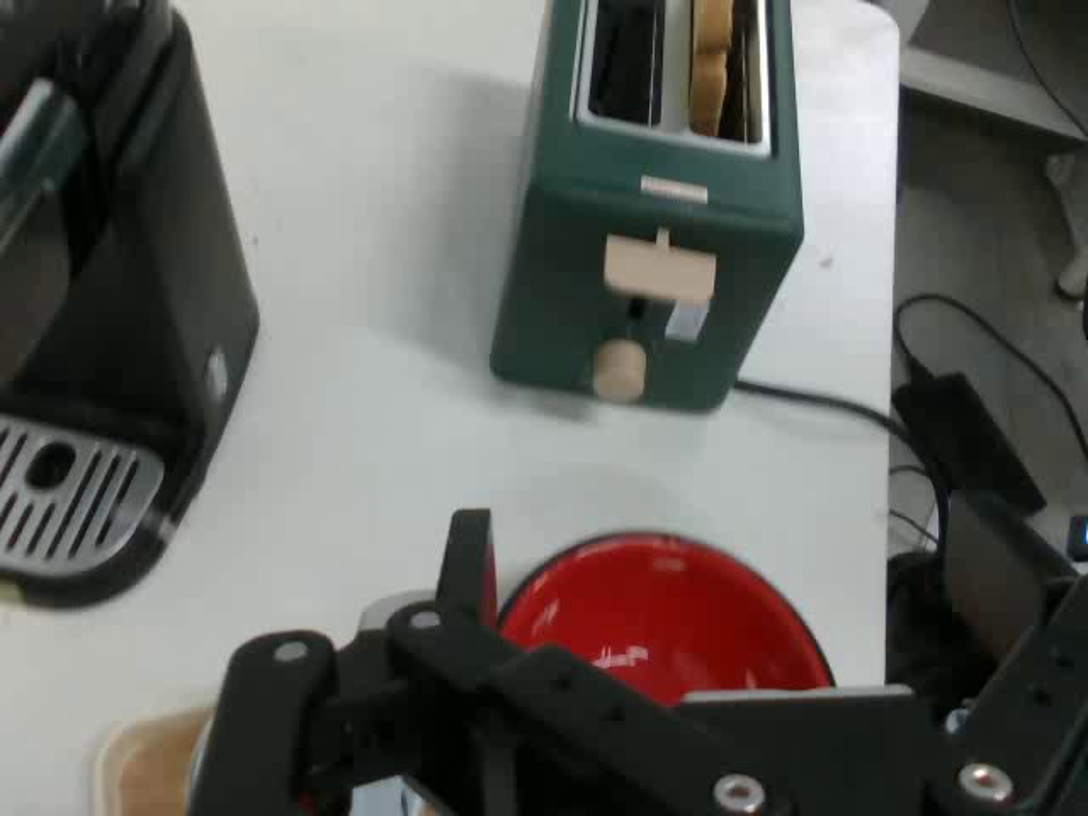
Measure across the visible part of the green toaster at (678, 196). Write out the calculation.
Actual span ≈ 12.6 cm
Opposite edges: (522, 173), (803, 216)
Span in the image = √((803 - 522)² + (216 - 173)²) = 284 px
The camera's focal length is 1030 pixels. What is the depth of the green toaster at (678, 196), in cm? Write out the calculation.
Distance from the camera = focal length × actual span / span in the image = 1030 × 12.6 / 284 = 45.7 cm
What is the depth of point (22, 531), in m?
0.47
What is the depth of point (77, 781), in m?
0.44
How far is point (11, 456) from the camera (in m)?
0.49
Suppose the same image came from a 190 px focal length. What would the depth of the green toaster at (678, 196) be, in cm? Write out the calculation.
Distance from the camera = focal length × actual span / span in the image = 190 × 12.6 / 284 = 8.4 cm
